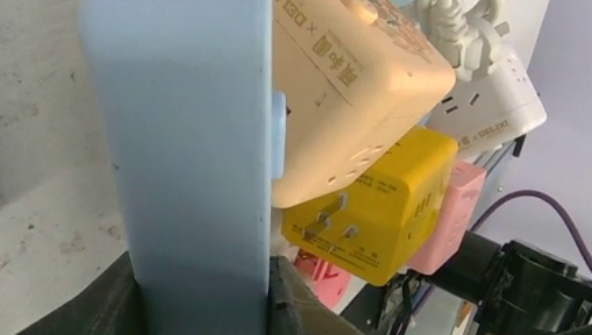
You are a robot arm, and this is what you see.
The depth at the spot at pixel (296, 67) is 16.6 centimetres.
In terms of distance to the camera, between the spot at pixel (417, 185) and the spot at pixel (511, 315) the larger belongs to the spot at pixel (511, 315).
Relative to the camera, the spot at pixel (527, 4) sits at a depth of 57.5 centimetres.
The camera is separated from the spot at pixel (266, 151) by 9.2 centimetres.
The spot at pixel (83, 275) sits 18.8 centimetres from the camera.
The picture puts the spot at pixel (411, 187) at a depth of 25.8 centimetres.
The spot at pixel (411, 187) lies at a distance from the spot at pixel (527, 4) of about 39.0 centimetres.
